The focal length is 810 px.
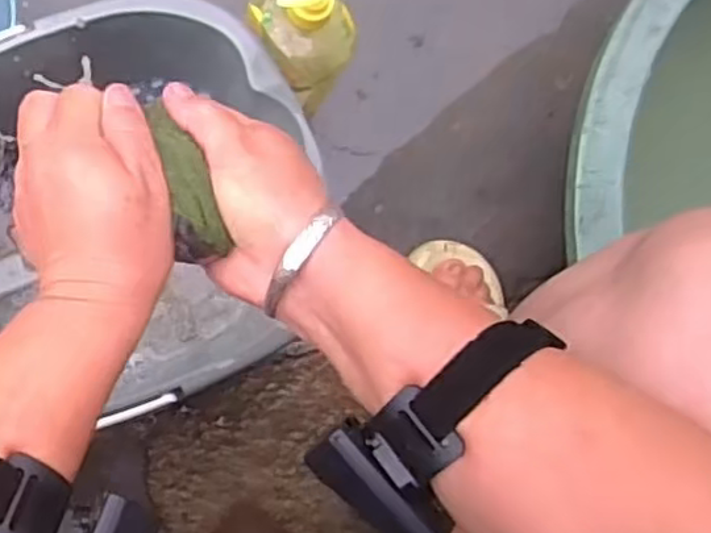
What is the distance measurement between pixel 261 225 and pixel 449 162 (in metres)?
0.501

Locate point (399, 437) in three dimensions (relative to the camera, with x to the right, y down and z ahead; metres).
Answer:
(0.017, 0.074, 0.367)

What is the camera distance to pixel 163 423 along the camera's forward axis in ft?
2.527

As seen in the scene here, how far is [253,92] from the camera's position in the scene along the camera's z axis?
640 millimetres

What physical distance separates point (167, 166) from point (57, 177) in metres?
0.054

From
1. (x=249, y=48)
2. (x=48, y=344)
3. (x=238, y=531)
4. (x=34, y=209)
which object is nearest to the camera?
(x=48, y=344)

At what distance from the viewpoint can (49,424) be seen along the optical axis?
0.319m

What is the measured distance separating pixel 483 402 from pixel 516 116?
554mm

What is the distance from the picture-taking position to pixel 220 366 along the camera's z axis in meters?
0.609

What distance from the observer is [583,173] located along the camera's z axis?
0.695 m

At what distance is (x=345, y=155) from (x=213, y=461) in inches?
12.94

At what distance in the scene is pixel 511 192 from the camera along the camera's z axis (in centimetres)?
84.4

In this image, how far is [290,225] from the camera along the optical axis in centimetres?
37.9

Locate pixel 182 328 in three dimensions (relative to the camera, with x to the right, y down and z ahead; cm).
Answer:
(-16.9, 6.0, 76.8)

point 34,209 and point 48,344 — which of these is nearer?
point 48,344

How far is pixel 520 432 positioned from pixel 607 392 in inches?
1.66

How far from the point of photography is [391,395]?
0.368m

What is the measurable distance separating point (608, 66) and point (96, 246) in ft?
1.630

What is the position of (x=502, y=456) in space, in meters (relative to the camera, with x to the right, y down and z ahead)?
(0.056, 0.075, 0.344)

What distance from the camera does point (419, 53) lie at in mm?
867

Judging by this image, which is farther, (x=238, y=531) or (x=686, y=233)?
(x=238, y=531)

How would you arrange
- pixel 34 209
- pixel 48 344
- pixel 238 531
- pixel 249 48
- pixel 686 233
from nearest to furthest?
1. pixel 48 344
2. pixel 34 209
3. pixel 686 233
4. pixel 249 48
5. pixel 238 531

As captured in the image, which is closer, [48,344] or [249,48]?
[48,344]
